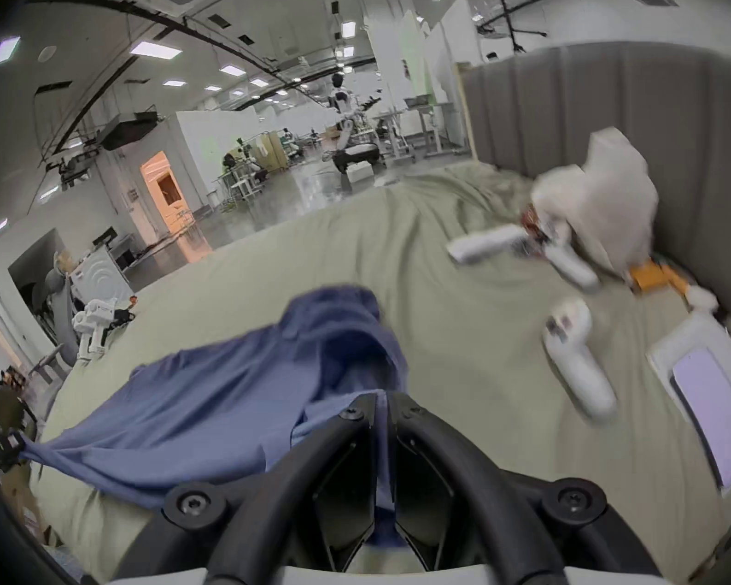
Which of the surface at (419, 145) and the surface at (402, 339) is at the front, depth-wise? surface at (402, 339)
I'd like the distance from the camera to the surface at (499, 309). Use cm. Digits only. 30.2
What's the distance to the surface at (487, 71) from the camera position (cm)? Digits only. 49.9
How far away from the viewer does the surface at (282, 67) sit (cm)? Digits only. 532.5
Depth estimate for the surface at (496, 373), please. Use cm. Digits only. 24.0
